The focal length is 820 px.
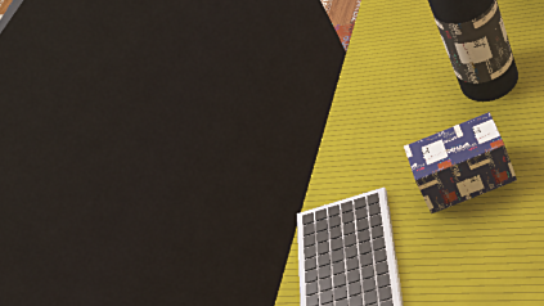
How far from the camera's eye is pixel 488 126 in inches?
40.61

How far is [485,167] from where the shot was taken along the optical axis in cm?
102.6

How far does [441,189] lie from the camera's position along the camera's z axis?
3.428 feet

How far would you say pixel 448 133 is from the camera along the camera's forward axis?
1054 mm

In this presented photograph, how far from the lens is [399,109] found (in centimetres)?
122.6

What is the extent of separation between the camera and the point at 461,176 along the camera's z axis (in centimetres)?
103.2

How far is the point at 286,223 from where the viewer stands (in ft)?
5.992

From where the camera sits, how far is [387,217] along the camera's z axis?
108.7 centimetres

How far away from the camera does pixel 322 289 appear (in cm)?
105.4
